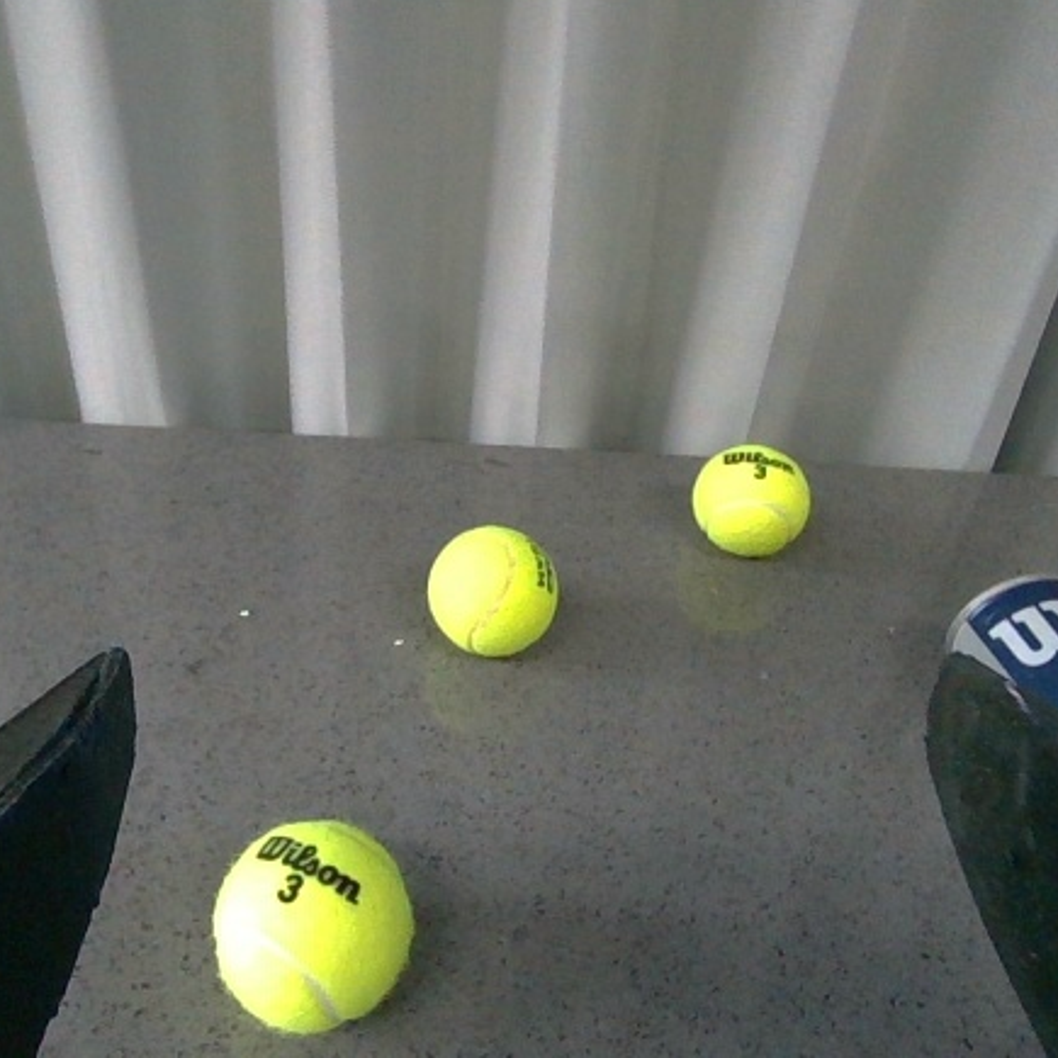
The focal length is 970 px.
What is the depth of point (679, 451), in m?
0.722
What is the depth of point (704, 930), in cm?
37.7
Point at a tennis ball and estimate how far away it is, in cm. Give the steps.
Location: (314, 913)
Endpoints: (215, 926), (412, 926)
Size in the image = 412 - 215 = 197 px
Real size ≈ 6.6 cm
Distance = focal length · real size / size in the image = 970 · 6.6 / 197 = 32.5 cm
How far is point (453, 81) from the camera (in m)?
0.590
